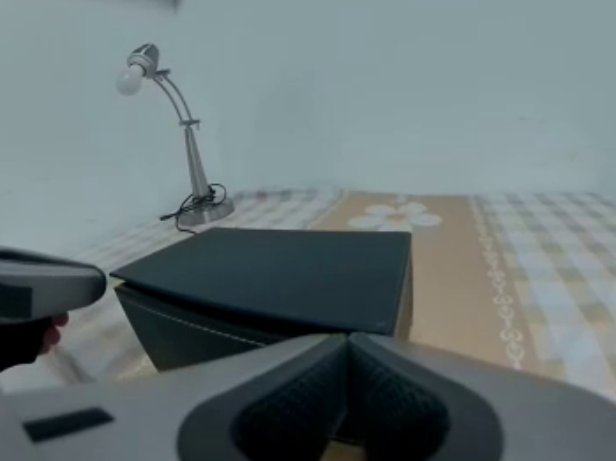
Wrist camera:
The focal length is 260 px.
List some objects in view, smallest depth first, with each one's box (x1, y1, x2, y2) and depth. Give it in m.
1. black box: [111, 230, 411, 369]; 0.125 m
2. silver desk lamp: [116, 44, 235, 230]; 0.617 m

